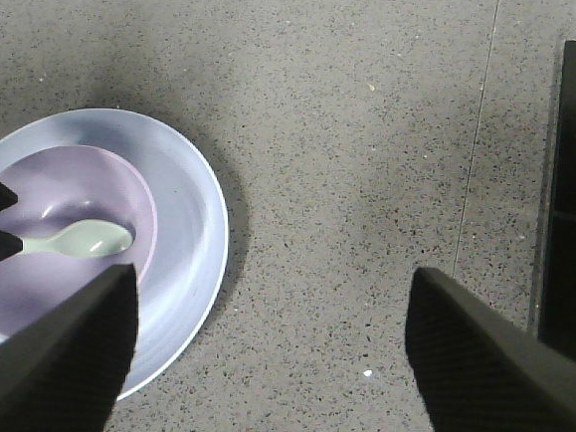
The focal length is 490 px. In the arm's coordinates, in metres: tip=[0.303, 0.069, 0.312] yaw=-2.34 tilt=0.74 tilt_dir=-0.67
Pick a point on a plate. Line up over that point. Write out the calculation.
Plate: at (180, 284)
Going straight down, the gripper lands at: (298, 344)
Error right in the image ≈ -0.086 m
Error up in the image ≈ 0.040 m
Image right, in the arm's axes = (cos(yaw), sin(yaw)) = (cos(-2.34), sin(-2.34)) = (-0.696, -0.718)
Image up, in the arm's axes = (-sin(yaw), cos(yaw)) = (0.718, -0.696)
Move = error right * image right + error up * image up = -0.086 * (-0.696, -0.718) + 0.040 * (0.718, -0.696) = (0.089, 0.034) m
New position = tip + move = (0.303, 0.069) + (0.089, 0.034) = (0.392, 0.103) m
Distance to move = sqrt(0.089^2 + 0.034^2) = 0.095 m
Lined up already (within 0.02 m)? 0.095 >= 0.02, so no
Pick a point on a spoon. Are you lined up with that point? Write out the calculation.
Spoon: at (90, 238)
Going straight down, the gripper lands at: (298, 344)
Error right in the image ≈ -0.152 m
Error up in the image ≈ 0.070 m
Image right, in the arm's axes = (cos(yaw), sin(yaw)) = (cos(-2.34), sin(-2.34)) = (-0.696, -0.718)
Image up, in the arm's axes = (-sin(yaw), cos(yaw)) = (0.718, -0.696)
Move = error right * image right + error up * image up = -0.152 * (-0.696, -0.718) + 0.070 * (0.718, -0.696) = (0.156, 0.060) m
New position = tip + move = (0.303, 0.069) + (0.156, 0.060) = (0.459, 0.129) m
Distance to move = sqrt(0.156^2 + 0.060^2) = 0.167 m
Lined up (within 0.02 m)? 0.167 >= 0.02, so no
